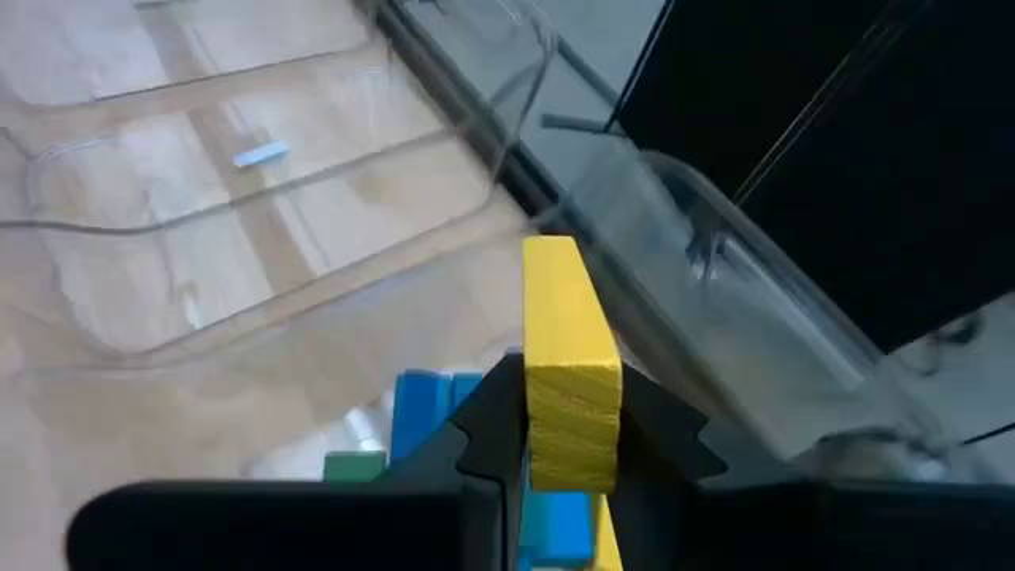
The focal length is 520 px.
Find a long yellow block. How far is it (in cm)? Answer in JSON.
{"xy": [565, 364], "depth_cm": 7.8}
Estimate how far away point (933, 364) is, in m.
1.323
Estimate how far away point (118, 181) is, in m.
0.278
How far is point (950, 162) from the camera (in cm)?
86.0
